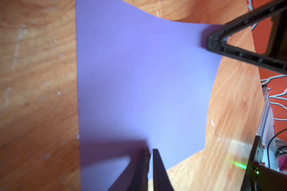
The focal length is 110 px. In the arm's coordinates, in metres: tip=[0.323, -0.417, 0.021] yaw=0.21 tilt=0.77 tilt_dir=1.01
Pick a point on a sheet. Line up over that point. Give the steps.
Sheet: pixel (143, 75)
Where the gripper would land: (146, 153)
Error right in the image ≈ -0.006 m
Error up in the image ≈ 0.066 m
Image right, in the arm's axes = (cos(yaw), sin(yaw)) = (cos(0.21), sin(0.21)) = (0.978, 0.208)
Image up, in the arm's axes = (-sin(yaw), cos(yaw)) = (-0.208, 0.978)
Move = error right × image right + error up × image up = -0.006 × (0.978, 0.208) + 0.066 × (-0.208, 0.978) = (-0.020, 0.063) m
Goal = tip + move = (0.323, -0.417) + (-0.020, 0.063) = (0.303, -0.354) m
Distance to move = √((-0.020)² + 0.063²) = 0.066 m
Lined up before moving (within 0.02 m)? 0.066 ≥ 0.02, so no
